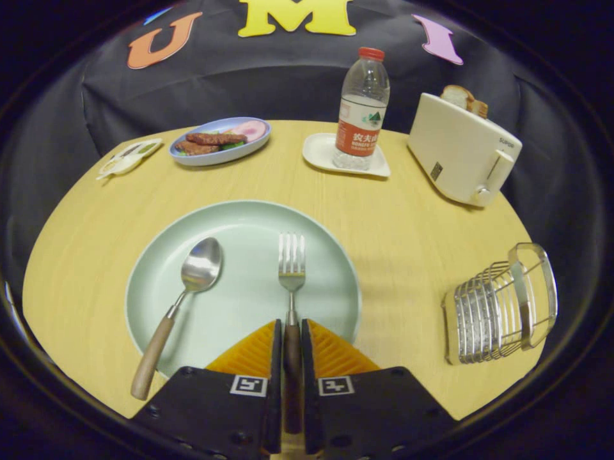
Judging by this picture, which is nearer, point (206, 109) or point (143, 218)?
point (143, 218)

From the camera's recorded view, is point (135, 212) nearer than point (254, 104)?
Yes

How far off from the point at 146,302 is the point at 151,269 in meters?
0.039

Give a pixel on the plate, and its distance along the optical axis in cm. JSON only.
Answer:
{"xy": [237, 216], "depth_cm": 20.2}

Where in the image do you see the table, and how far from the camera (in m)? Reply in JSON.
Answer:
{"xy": [404, 223], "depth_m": 0.232}

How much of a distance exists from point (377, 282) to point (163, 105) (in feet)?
2.670

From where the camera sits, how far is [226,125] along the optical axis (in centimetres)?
39.4

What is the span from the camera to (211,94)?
441mm

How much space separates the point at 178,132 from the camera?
1.454ft

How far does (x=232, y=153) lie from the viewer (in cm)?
28.8

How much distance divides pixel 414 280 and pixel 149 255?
261 mm

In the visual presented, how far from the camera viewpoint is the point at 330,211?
240mm

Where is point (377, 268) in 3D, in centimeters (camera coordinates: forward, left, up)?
(18.7, -6.8, -4.2)

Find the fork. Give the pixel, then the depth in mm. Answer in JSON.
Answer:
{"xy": [292, 281], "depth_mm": 163}

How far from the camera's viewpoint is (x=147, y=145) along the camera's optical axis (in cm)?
35.4

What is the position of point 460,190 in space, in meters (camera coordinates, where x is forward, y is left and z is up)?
(0.240, -0.234, 0.069)

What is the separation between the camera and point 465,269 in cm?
18.6

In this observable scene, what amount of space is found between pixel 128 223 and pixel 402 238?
0.359 meters

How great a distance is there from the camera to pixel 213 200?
245 millimetres
